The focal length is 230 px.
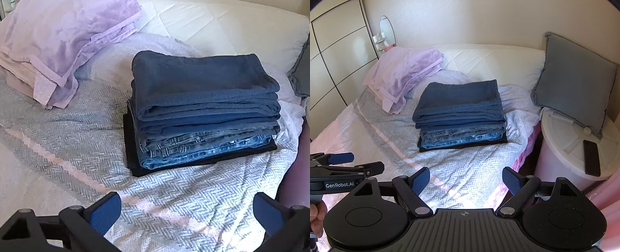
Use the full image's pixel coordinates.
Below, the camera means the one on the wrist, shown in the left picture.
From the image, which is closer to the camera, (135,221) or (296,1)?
(135,221)

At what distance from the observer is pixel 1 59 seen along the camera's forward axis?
0.676 metres

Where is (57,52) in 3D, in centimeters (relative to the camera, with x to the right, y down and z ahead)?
(-29.1, -21.6, 61.9)

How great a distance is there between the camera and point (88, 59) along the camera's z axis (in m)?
0.702

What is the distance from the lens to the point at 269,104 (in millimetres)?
458

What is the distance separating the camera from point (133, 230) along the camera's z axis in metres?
0.433

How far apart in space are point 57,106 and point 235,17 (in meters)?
0.664

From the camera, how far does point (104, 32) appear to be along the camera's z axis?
0.714m

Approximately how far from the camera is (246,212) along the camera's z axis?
0.425 meters

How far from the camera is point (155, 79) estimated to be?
1.582 feet

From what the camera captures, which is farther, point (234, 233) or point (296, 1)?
point (296, 1)

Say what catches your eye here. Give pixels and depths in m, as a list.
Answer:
- bed (34, 142): 0.657 m

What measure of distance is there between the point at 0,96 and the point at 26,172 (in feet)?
1.625

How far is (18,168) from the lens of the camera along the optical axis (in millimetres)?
594

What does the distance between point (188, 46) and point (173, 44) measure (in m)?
0.056

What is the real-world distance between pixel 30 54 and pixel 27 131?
24.7 cm

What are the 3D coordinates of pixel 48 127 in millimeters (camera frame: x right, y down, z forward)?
(-341, 0, 693)
